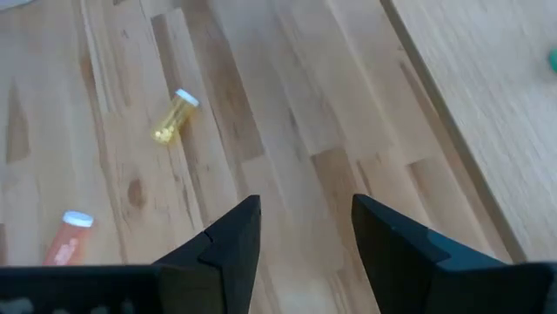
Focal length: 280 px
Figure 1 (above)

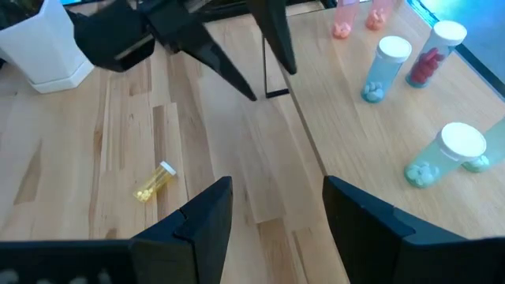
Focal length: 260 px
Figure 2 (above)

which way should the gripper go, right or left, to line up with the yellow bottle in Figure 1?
Left
